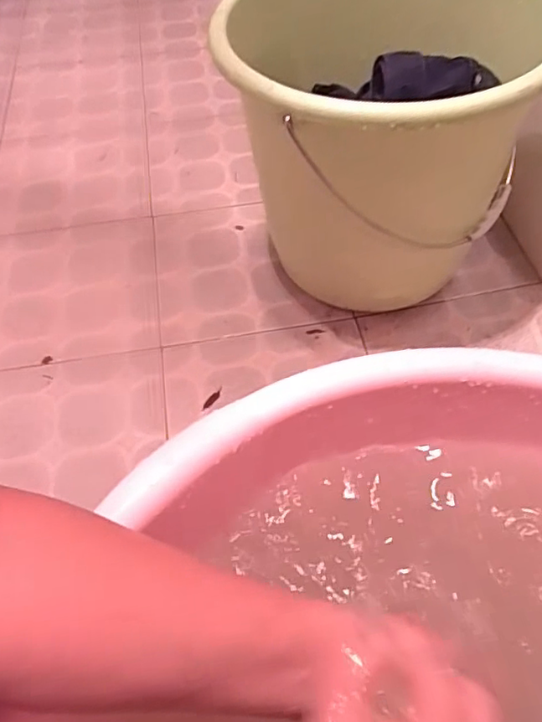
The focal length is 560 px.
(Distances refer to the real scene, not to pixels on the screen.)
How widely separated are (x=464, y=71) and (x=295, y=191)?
0.708 feet

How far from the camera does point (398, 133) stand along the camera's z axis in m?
0.43

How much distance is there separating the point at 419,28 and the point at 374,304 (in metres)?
0.32

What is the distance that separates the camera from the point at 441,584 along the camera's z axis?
0.38 meters

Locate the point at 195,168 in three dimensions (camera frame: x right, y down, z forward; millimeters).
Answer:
(-121, -309, 890)

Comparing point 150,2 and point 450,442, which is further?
point 150,2

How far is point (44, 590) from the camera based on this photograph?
0.25 m

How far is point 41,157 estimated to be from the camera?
90.4 cm

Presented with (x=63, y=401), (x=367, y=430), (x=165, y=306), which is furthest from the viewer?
(x=165, y=306)

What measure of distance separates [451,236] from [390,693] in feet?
1.41

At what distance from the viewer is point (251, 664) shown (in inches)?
11.15

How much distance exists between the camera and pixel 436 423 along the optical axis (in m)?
0.43

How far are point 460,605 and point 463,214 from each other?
1.199ft

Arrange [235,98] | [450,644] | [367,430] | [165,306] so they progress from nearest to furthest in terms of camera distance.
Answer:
[450,644] < [367,430] < [165,306] < [235,98]

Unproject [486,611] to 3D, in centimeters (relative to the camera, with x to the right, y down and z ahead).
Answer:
(14.3, 16.6, 37.0)

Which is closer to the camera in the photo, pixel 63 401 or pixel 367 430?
pixel 367 430

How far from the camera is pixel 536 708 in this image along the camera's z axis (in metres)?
0.33

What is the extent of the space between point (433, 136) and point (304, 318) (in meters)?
0.30

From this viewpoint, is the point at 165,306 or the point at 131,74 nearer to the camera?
the point at 165,306

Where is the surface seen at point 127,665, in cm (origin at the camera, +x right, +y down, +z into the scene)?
(-6.7, 14.2, 26.1)

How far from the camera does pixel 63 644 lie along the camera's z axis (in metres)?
0.25

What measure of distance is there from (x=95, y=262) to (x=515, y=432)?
584mm

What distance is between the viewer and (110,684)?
0.847ft
